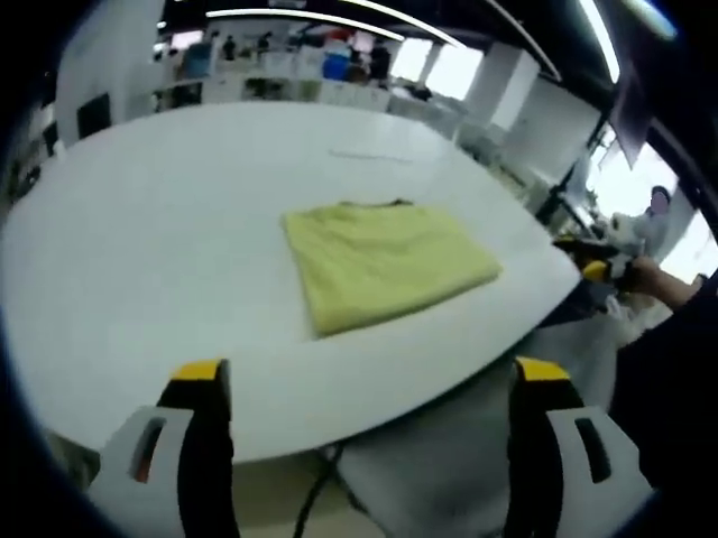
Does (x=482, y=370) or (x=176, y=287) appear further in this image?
(x=482, y=370)

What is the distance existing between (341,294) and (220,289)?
155 mm

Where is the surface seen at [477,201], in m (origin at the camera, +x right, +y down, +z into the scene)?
(0.330, -0.190, 0.651)

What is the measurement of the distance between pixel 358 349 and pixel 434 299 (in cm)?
14.0

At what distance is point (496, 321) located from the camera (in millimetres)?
352

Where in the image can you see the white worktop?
(145, 248)

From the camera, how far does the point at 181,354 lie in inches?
7.24

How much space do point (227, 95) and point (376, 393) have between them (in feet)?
8.164

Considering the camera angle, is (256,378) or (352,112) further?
(352,112)

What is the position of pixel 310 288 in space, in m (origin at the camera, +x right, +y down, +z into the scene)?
(-0.072, 0.031, 0.289)

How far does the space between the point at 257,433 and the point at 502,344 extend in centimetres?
35.5

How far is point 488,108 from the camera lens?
3.276 m

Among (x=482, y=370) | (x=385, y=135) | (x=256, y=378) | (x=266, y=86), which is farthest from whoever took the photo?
(x=266, y=86)

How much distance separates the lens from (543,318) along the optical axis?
39.9 centimetres

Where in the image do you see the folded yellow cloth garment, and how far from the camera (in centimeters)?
[387,265], 35.7 centimeters

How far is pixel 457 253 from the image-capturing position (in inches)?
16.97

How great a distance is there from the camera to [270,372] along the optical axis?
0.212 metres

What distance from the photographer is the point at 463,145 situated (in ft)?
10.261

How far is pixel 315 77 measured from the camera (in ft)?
5.946
